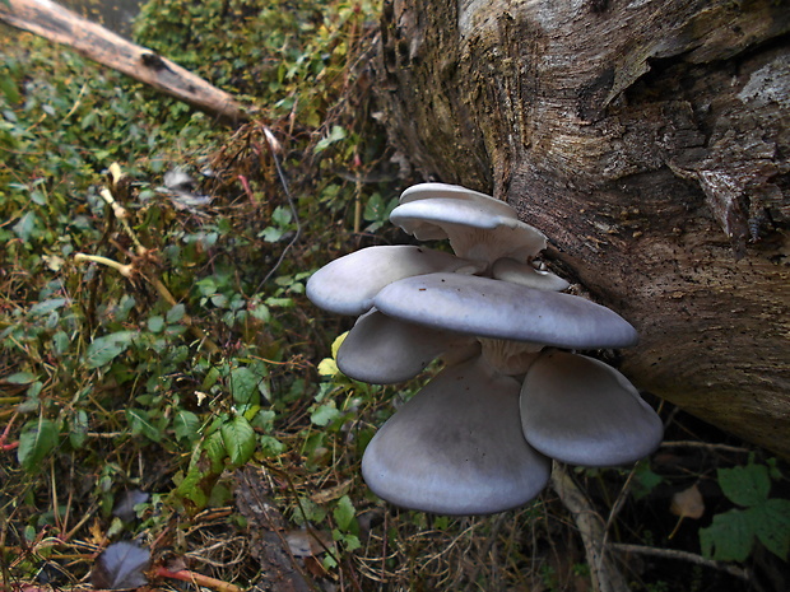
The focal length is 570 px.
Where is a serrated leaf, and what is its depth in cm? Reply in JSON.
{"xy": [728, 537], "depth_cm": 33.2}
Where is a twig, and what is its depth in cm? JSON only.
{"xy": [291, 204], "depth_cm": 46.9}
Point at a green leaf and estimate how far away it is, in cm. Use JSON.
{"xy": [36, 443], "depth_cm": 32.7}
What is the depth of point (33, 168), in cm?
58.2
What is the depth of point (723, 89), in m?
0.19
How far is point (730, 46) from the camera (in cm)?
18.0
